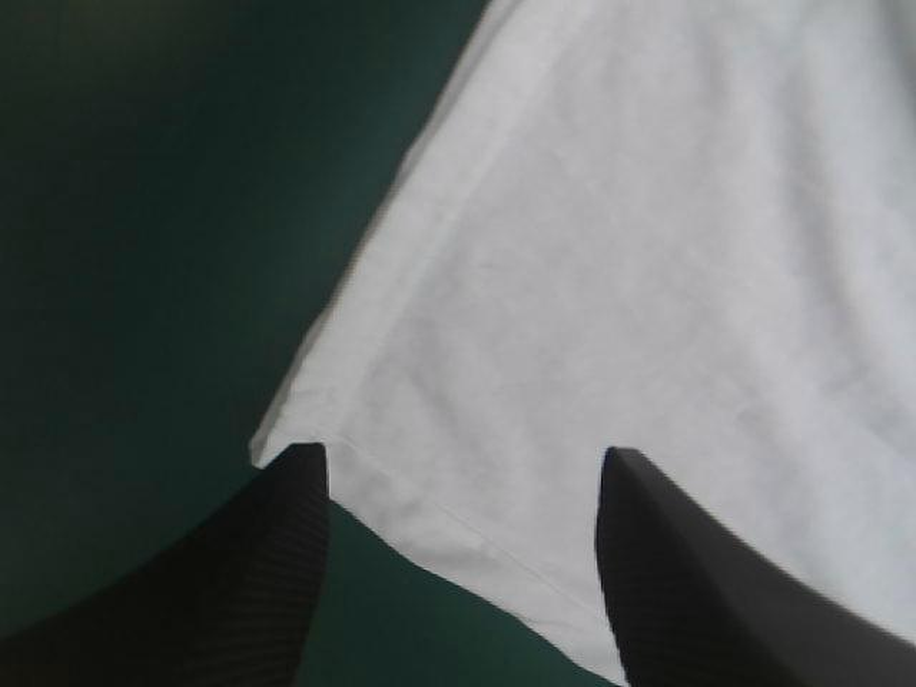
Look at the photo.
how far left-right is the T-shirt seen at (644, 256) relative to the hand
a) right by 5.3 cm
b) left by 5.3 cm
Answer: a
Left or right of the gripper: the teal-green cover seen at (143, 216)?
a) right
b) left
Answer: b
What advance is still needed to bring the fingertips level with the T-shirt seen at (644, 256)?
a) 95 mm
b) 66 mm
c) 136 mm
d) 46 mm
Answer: a
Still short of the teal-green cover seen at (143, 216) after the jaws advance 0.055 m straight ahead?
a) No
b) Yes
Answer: b
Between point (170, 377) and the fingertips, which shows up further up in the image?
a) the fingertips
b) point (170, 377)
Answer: b
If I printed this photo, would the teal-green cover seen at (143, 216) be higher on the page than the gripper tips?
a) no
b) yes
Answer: b
